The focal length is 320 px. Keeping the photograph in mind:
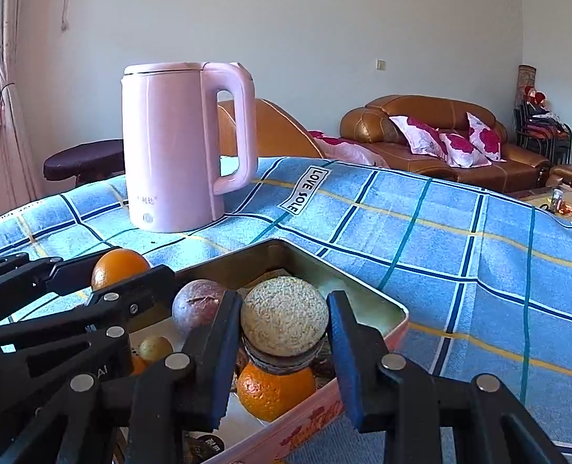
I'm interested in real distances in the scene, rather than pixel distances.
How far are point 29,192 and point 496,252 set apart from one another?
89.49 inches

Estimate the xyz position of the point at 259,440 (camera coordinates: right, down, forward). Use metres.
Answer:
(-0.012, 0.099, 0.129)

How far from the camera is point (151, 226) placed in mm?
393

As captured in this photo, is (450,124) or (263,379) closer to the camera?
(263,379)

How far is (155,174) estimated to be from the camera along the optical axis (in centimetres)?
37.4

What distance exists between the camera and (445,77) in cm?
270.2

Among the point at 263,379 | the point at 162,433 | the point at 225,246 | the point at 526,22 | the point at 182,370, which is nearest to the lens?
the point at 162,433

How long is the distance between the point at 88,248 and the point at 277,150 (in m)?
0.870

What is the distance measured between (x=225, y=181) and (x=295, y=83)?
2160mm

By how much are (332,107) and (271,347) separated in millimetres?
2610

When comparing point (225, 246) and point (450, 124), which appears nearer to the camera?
point (225, 246)

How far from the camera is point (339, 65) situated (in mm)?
2328

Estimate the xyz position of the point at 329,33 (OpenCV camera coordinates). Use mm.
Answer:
(349, -1559, 2182)

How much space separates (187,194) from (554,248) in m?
0.466

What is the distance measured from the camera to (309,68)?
2261mm

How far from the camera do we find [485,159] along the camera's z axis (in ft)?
7.341

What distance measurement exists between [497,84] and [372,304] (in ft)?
13.492

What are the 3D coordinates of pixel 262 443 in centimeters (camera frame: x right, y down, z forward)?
(-1.1, 10.2, 13.1)

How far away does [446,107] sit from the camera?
2.575 m

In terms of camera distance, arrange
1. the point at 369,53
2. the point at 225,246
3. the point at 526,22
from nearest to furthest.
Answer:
1. the point at 225,246
2. the point at 369,53
3. the point at 526,22

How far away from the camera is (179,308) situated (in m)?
0.214

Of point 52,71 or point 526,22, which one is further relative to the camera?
point 526,22

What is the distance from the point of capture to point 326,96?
94.64 inches
